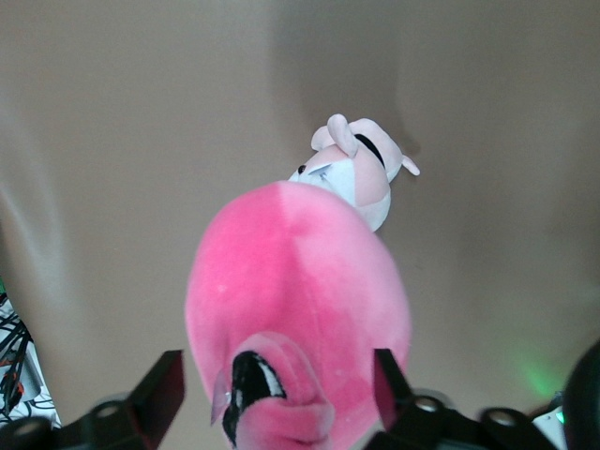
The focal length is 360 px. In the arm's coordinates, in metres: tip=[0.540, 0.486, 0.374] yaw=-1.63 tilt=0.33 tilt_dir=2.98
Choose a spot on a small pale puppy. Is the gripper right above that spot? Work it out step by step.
Small pale puppy: at (354, 169)
Where the gripper would land: (301, 154)
Gap right in the image: about 0.057 m
Gap up in the image: about 0.021 m (measured in the arm's xy plane; from this camera angle, the point appears below the landing spot)
Image right, in the arm's axes = (cos(yaw), sin(yaw)) = (cos(-1.63), sin(-1.63)) = (-0.059, -0.998)
Image up, in the arm's axes = (-sin(yaw), cos(yaw)) = (0.998, -0.059)
Move = gap right * image right + gap up * image up = 0.057 * (-0.059, -0.998) + 0.021 * (0.998, -0.059) = (0.018, -0.058) m
New position = tip + move = (0.540, 0.486) + (0.018, -0.058) = (0.558, 0.428) m
Length of the move = sqrt(0.018^2 + (-0.058)^2) = 0.061 m
Lined up (within 0.02 m)? 0.061 >= 0.02, so no
